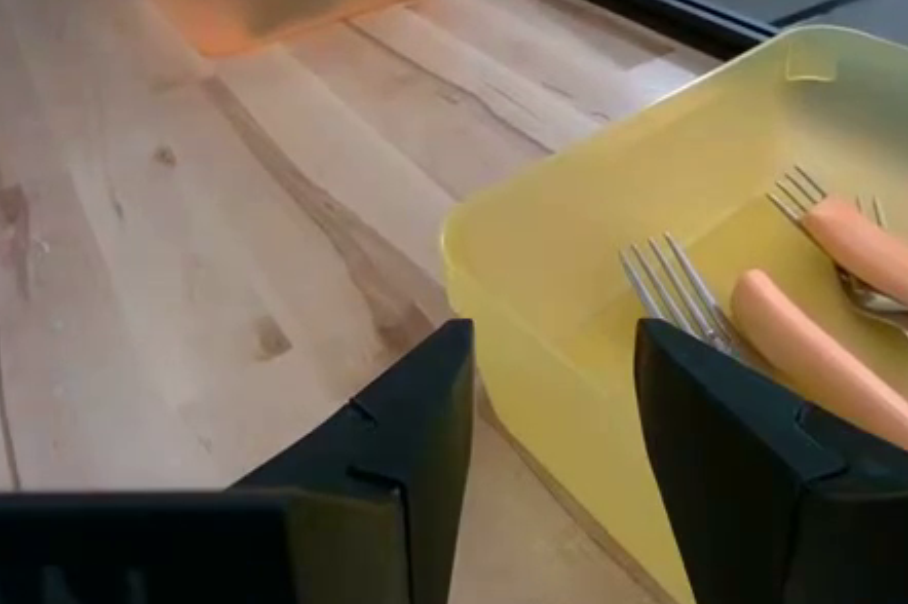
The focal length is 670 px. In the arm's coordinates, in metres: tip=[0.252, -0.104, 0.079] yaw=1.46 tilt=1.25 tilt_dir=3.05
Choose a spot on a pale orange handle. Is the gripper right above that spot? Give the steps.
Pale orange handle: pixel (800, 348)
Where the gripper would land: (572, 598)
Gap right in the picture ~ 0.074 m
Gap up in the picture ~ 0.063 m
Picture right, in the arm's axes = (cos(yaw), sin(yaw)) = (cos(1.46), sin(1.46)) = (0.111, 0.994)
Picture up, in the arm's axes = (-sin(yaw), cos(yaw)) = (-0.994, 0.111)
Move = gap right * picture right + gap up * picture up = 0.074 * (0.111, 0.994) + 0.063 * (-0.994, 0.111) = (-0.054, 0.081) m
Goal = tip + move = (0.252, -0.104) + (-0.054, 0.081) = (0.198, -0.023) m
Length of the move = sqrt((-0.054)**2 + 0.081**2) = 0.097 m
Lined up (within 0.02 m)? 0.097 >= 0.02, so no
